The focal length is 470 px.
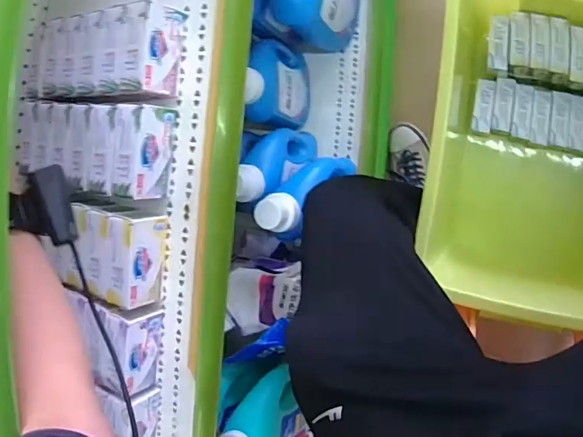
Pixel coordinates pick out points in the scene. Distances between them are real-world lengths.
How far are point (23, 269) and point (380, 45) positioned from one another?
69.7cm

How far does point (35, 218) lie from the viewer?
0.35m

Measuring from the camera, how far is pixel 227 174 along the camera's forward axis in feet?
1.62

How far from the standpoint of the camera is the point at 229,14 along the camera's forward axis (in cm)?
47.0

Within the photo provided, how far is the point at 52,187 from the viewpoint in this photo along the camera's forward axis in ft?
1.21

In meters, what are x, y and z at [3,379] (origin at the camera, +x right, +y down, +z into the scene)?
(-0.191, 0.115, 0.260)

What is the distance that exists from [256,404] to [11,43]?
61.0 cm

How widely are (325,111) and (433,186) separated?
28.1 cm

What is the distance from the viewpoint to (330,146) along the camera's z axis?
831 mm

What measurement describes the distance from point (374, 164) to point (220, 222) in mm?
405

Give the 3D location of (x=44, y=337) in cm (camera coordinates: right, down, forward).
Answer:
(-18.5, 9.4, 31.2)

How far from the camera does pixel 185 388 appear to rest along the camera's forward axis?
0.53m

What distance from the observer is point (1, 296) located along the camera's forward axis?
251 millimetres

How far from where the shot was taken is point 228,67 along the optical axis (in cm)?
47.4

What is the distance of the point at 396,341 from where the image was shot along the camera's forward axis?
1.381 feet

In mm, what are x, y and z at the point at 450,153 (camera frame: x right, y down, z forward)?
(311, -121, 865)
